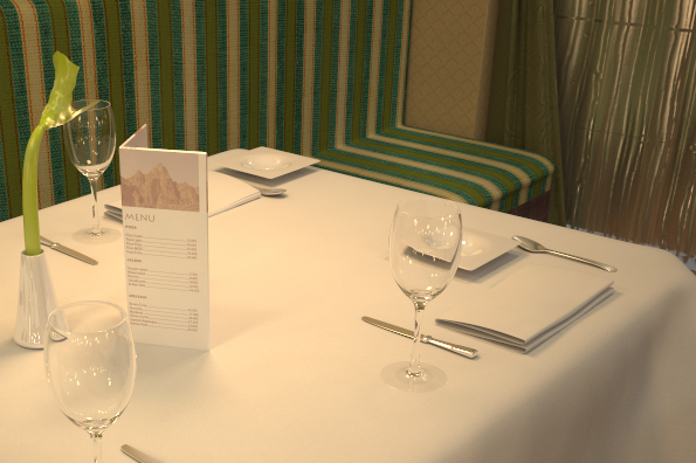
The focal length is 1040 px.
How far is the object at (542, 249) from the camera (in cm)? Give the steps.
Endpoints: (513, 238), (614, 271)
True size: about 17.4 cm
Apparent size = sqrt((614 - 513)^2 + (271 - 238)^2) = 106 px
Distance = focal length * true size / apparent size = 1040 * 17.4 / 106 = 170.7 cm
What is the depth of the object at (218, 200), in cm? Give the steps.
Endpoints: (118, 221), (246, 183)
True size: about 24.8 cm
Apparent size = sqrt((246 - 118)^2 + (221 - 183)^2) = 134 px
Distance = focal length * true size / apparent size = 1040 * 24.8 / 134 = 192.5 cm
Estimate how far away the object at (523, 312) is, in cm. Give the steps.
Endpoints: (436, 321), (612, 283)
True size: about 26.2 cm
Apparent size = sqrt((612 - 436)^2 + (321 - 283)^2) = 180 px
Distance = focal length * true size / apparent size = 1040 * 26.2 / 180 = 151.4 cm
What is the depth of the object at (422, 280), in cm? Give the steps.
Endpoints: (419, 196), (419, 386)
True size: about 23.5 cm
Apparent size = 386 - 196 = 190 px
Distance = focal length * true size / apparent size = 1040 * 23.5 / 190 = 128.6 cm
